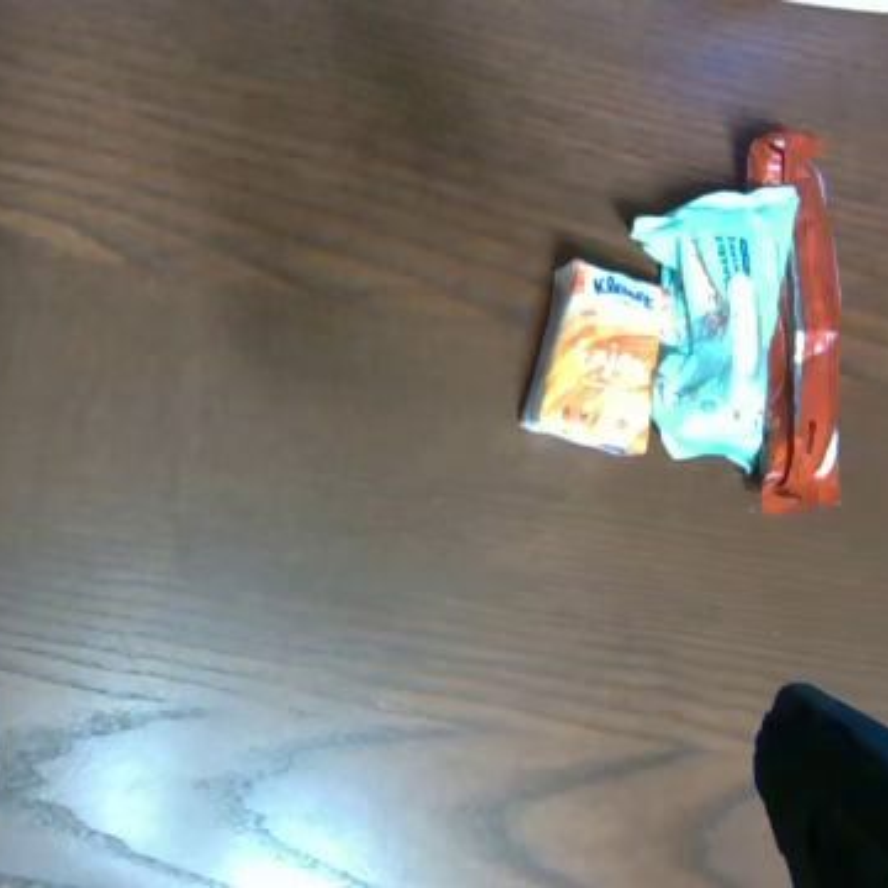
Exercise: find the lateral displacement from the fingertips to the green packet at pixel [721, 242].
Right 14.6 cm.

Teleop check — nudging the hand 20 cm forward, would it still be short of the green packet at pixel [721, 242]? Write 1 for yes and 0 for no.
1

